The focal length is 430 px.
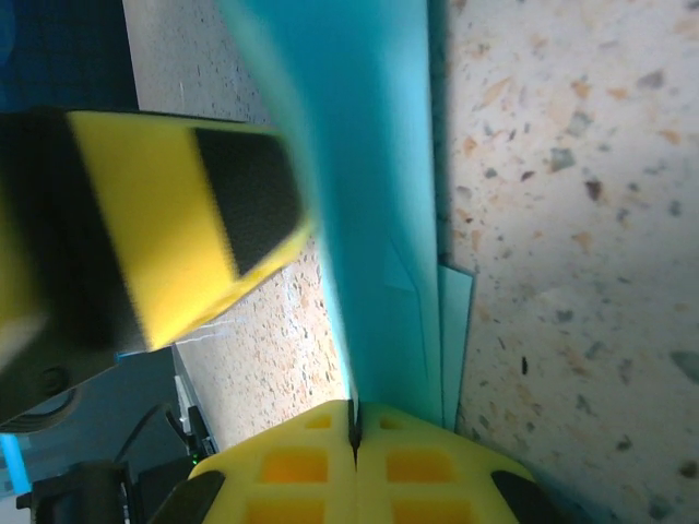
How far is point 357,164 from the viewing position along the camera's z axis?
0.277ft

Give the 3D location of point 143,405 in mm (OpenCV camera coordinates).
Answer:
(-332, 223, 678)

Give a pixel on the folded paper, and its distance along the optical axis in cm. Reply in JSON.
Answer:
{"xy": [372, 198], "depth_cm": 8.4}

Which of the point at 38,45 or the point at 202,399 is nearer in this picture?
the point at 202,399

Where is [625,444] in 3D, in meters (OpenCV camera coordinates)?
(0.033, 0.022, 0.051)

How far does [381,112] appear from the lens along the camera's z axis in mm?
78

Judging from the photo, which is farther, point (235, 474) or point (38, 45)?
point (38, 45)

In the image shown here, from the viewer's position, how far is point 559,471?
6.0 centimetres

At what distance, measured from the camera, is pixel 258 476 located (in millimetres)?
64

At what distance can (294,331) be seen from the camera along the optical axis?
0.15 meters

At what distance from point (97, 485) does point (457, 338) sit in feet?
1.33

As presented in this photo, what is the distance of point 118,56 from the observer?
56.7 centimetres

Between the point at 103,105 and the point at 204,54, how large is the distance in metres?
0.47

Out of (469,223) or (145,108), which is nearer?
(469,223)

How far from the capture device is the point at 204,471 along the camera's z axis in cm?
6.3

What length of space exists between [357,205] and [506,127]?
1.37 inches

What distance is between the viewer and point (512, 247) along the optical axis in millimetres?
61

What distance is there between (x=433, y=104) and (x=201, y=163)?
0.138 feet
